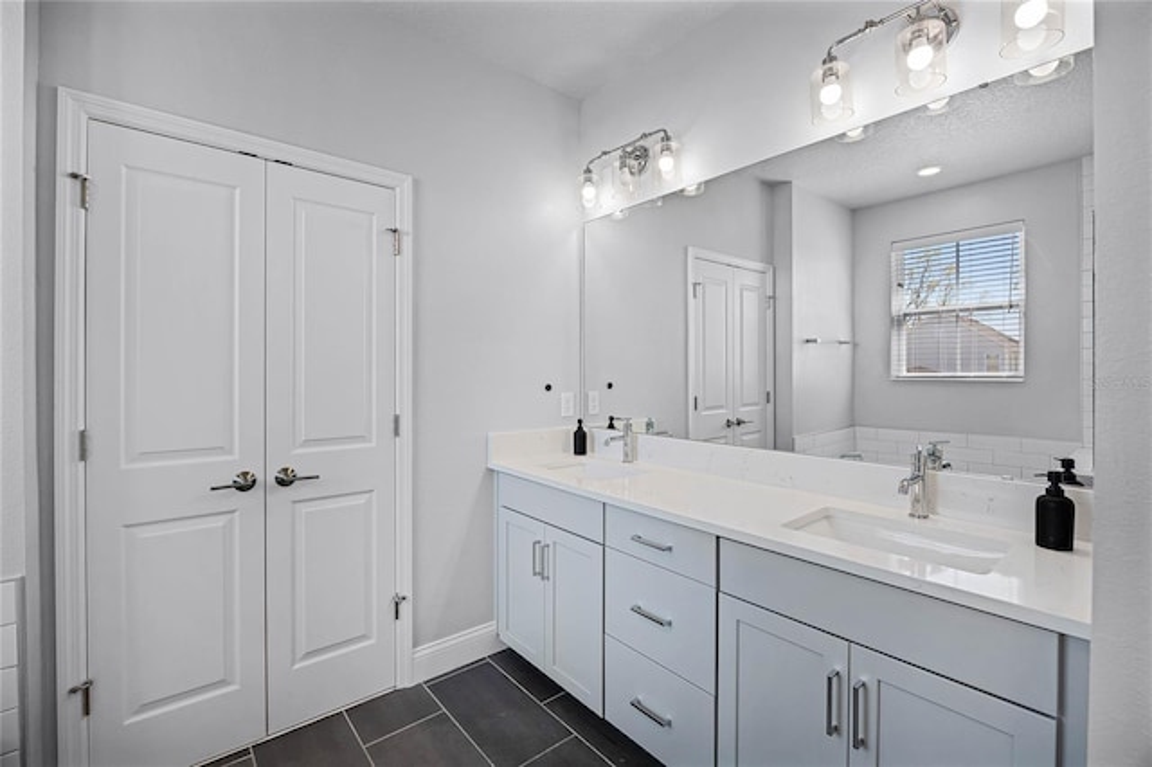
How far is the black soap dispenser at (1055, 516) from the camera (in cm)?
127.5
